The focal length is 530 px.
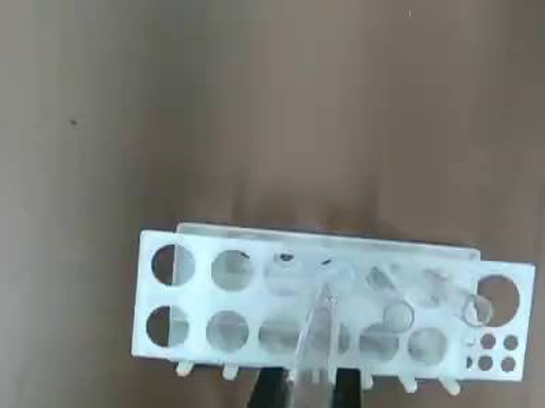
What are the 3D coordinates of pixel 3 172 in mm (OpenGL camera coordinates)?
(-185, 22, -396)

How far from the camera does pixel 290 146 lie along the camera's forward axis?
1.272 feet

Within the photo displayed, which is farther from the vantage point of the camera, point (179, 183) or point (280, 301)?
point (179, 183)

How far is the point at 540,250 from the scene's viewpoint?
382mm

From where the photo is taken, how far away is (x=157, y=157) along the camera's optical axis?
1.285 ft

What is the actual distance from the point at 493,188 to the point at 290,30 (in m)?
0.189

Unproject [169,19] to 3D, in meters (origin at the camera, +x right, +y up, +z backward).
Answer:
(-0.071, 0.129, -0.390)

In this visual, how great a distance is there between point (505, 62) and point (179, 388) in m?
0.340

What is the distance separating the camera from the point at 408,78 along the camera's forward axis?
38.4 centimetres

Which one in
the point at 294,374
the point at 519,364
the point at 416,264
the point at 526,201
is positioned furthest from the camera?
the point at 526,201

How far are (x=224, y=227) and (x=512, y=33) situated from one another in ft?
0.839

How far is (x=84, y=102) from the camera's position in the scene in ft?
1.290

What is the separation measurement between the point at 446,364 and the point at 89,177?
0.272 metres

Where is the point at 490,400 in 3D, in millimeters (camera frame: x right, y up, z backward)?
(167, -151, -385)

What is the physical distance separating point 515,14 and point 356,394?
35.3cm

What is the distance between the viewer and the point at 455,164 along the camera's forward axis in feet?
1.258

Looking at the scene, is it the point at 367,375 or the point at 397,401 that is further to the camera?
the point at 397,401

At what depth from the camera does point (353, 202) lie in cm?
38.7

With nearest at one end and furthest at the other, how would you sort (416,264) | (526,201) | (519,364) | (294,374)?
1. (294,374)
2. (416,264)
3. (519,364)
4. (526,201)

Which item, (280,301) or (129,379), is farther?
(129,379)

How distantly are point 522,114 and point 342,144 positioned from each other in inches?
5.42

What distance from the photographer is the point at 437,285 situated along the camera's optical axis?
27.9 cm

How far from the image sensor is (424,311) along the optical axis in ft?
0.949
